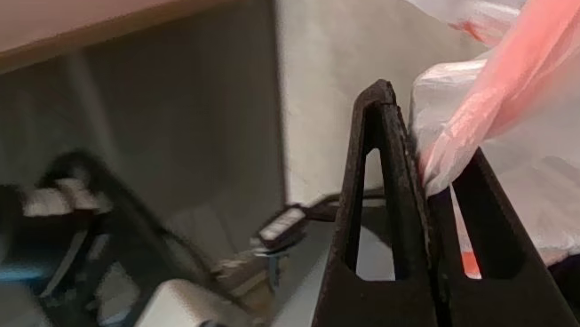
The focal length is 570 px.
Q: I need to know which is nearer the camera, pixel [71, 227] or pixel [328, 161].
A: Pixel [71, 227]
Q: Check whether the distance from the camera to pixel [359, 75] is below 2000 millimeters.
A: Yes
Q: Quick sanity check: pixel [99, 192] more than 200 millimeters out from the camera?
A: Yes
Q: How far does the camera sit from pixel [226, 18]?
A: 1022 millimeters
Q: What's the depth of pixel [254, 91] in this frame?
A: 1129 millimeters
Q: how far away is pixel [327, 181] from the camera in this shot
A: 1023 millimeters
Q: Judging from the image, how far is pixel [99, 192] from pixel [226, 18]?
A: 518 millimeters
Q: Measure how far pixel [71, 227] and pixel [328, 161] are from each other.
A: 504 millimeters
